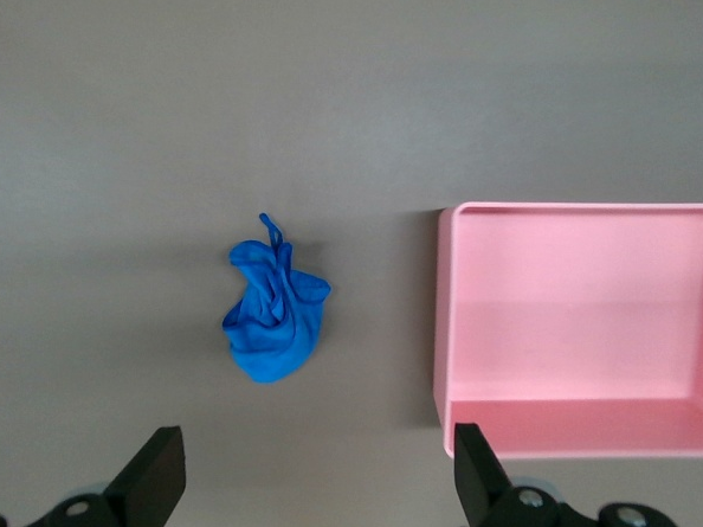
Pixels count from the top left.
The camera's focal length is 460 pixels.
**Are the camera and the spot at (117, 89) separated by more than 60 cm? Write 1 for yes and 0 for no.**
0

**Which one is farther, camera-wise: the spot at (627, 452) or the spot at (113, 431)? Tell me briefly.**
The spot at (113, 431), I'd say.

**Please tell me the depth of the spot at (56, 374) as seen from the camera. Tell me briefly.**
The depth is 51 cm.

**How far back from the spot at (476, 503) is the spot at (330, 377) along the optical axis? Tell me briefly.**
About 40 cm further away.

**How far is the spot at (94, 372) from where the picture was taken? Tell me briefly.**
It's about 51 cm away.

